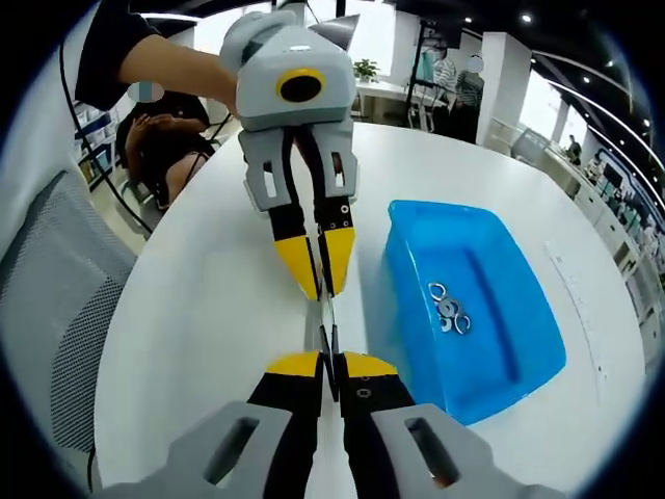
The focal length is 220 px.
> What's the z-distance of the washers seen at [449, 308] from the camera? (in centimetres)
15.7 centimeters
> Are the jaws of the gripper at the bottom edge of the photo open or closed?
Closed, or nearly so
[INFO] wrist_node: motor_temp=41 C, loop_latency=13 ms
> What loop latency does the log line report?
13 ms
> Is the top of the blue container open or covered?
Open
> Please give distance of the washers seen at [449, 308] from the spot at pixel [413, 305]. (in centimetres)
4.8 centimeters
> If I'm looking through this camera, how far away is the spot at pixel [248, 114]? (in centimetres)
10.7 centimeters
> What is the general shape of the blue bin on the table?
Rectangular with rounded corners
